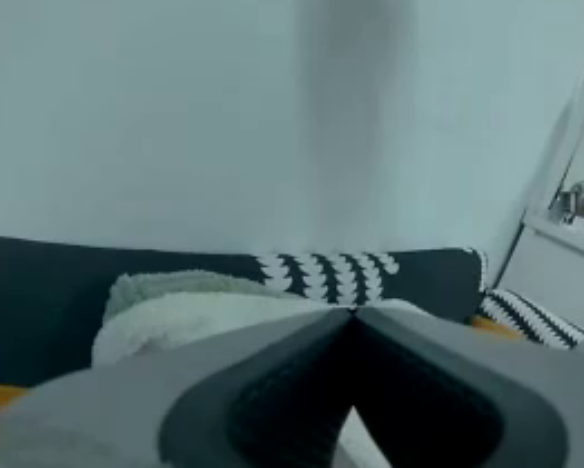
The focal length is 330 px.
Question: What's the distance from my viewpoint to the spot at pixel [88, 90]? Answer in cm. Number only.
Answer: 30.1

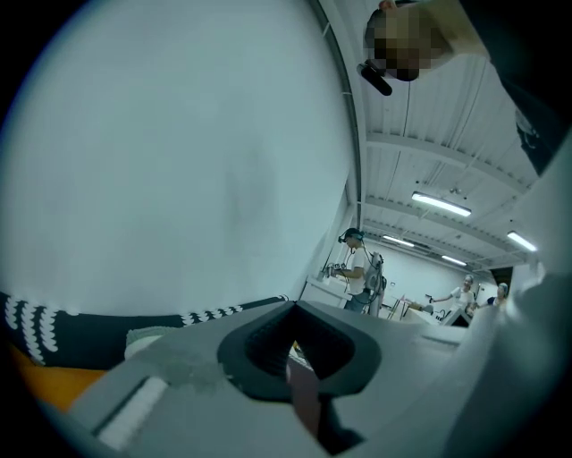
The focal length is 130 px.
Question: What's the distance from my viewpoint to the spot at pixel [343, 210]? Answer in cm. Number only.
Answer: 290.2

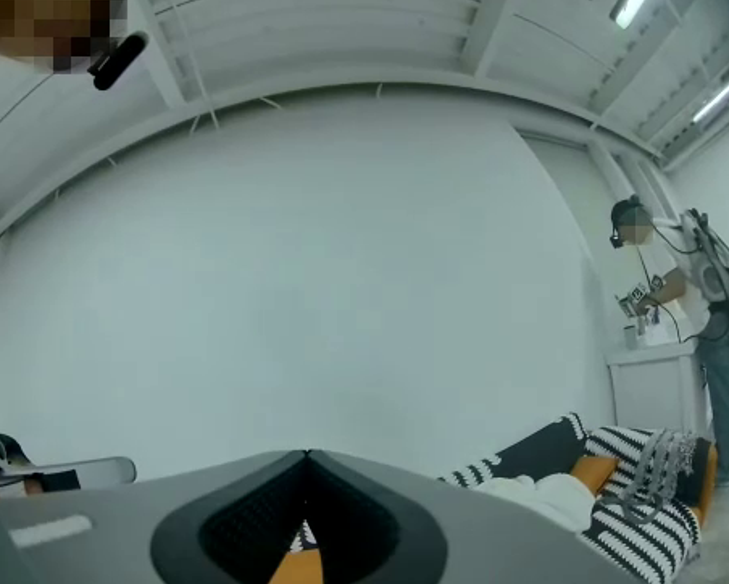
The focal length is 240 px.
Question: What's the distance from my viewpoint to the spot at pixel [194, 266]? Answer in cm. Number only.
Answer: 85.9

